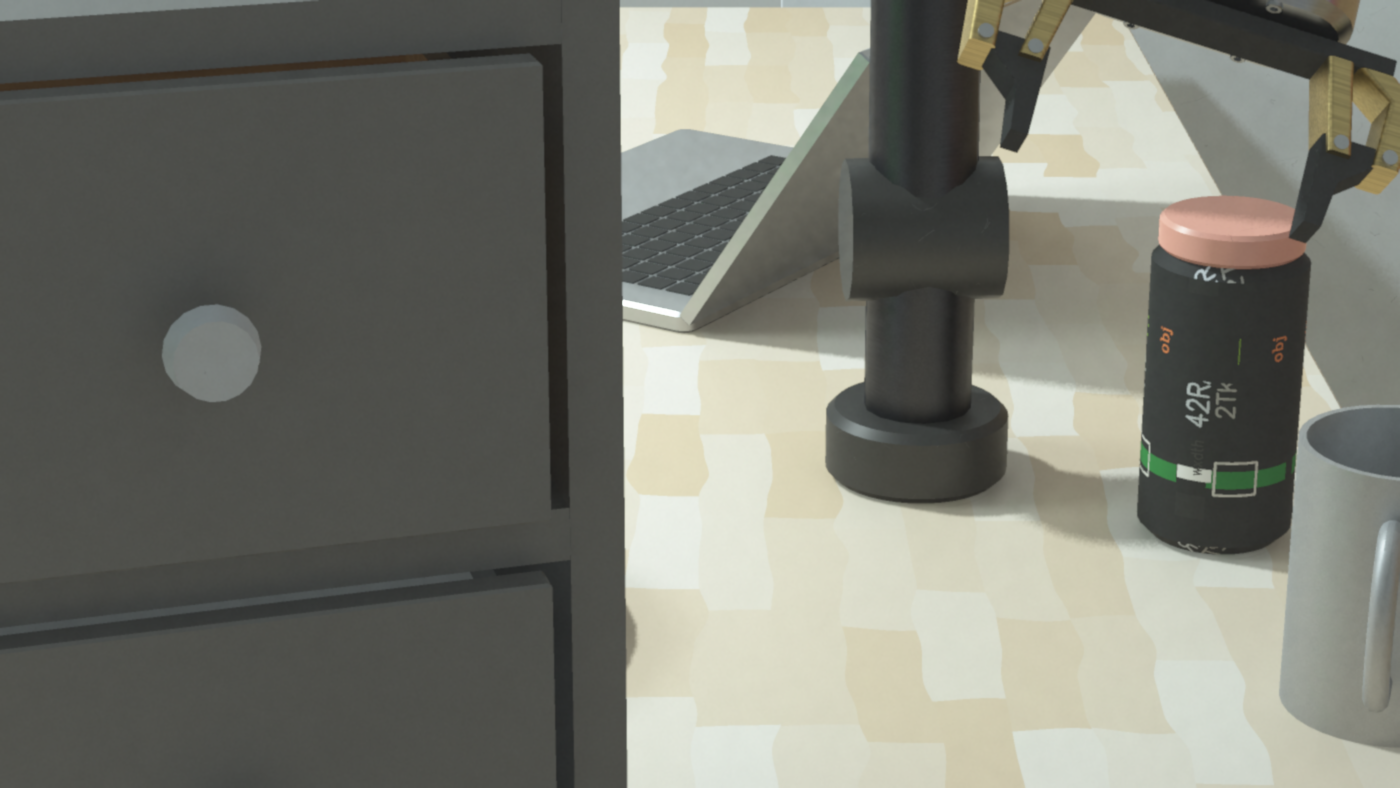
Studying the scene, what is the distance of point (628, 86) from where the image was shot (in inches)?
83.13

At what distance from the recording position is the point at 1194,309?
1290 millimetres

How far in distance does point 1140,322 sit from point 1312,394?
13.5 cm

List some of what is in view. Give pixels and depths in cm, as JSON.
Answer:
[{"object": "jar", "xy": [1223, 375], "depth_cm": 129.4}]

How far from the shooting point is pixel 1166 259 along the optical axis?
1.301 m

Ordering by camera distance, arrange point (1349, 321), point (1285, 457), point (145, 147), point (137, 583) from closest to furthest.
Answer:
point (145, 147), point (137, 583), point (1285, 457), point (1349, 321)

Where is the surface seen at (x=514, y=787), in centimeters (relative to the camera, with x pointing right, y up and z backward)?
(-5.9, -12.4, -92.6)

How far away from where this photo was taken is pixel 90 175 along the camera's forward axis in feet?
2.694

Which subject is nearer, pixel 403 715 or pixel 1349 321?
pixel 403 715

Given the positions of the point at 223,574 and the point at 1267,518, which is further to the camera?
the point at 1267,518

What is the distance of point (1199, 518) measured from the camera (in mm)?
1321

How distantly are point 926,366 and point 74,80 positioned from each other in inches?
20.55

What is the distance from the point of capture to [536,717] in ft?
3.019

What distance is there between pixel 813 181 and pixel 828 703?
455 mm

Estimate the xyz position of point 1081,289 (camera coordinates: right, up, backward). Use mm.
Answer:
(219, 60, -1683)

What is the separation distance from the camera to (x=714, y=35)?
2256 millimetres

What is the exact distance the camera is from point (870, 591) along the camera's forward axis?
4.243ft

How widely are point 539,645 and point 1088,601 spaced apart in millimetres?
432
